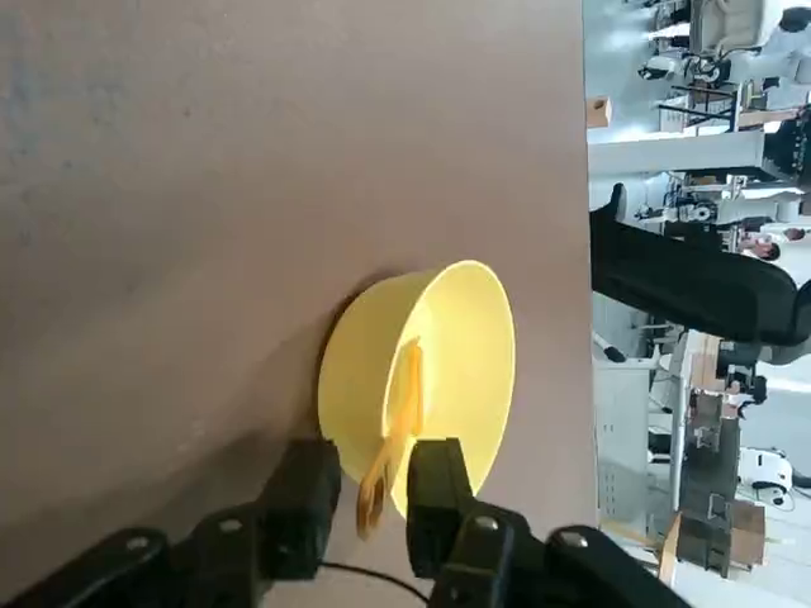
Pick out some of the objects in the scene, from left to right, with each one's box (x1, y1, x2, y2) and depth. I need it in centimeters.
- yellow bucket: [318, 261, 514, 517], 25.9 cm
- cardboard box: [587, 96, 612, 128], 204.8 cm
- black office chair: [589, 184, 811, 346], 71.7 cm
- cardboard box: [691, 336, 725, 393], 226.7 cm
- cardboard box: [731, 500, 765, 566], 239.9 cm

